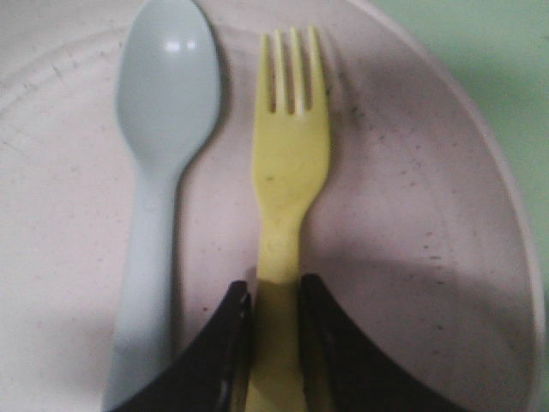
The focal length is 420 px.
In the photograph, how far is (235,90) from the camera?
137 mm

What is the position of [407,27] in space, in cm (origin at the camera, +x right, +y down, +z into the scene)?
(4.6, -5.7, 14.5)

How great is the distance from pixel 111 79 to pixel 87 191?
0.122ft

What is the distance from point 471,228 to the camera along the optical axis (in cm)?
12.5

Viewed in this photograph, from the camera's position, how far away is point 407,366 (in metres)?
0.130

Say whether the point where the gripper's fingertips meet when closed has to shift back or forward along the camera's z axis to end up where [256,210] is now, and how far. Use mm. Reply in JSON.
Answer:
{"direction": "forward", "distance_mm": 18}

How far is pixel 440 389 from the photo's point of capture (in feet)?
0.414

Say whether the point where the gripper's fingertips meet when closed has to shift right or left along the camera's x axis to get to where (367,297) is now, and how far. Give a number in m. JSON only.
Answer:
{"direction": "right", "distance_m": 0.027}

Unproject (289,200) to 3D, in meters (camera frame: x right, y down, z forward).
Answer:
(0.005, 0.001, 0.124)

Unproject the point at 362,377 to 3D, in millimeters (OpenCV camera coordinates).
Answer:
(15, 29, 69)

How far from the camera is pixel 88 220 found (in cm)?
13.4

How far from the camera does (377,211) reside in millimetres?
137

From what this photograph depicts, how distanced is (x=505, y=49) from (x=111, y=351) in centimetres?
16.1

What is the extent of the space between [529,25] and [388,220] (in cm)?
8.3

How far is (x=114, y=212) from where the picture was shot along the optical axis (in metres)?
0.134

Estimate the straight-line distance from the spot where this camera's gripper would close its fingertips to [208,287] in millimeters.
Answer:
28

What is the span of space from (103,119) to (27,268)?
0.170 feet

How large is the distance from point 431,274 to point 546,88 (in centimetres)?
7.5

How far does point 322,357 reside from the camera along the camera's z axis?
7.6 cm

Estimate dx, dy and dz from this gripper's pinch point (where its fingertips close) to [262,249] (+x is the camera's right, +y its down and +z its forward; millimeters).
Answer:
(-6, -17, 3)

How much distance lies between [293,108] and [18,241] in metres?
0.096

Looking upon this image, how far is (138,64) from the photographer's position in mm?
132
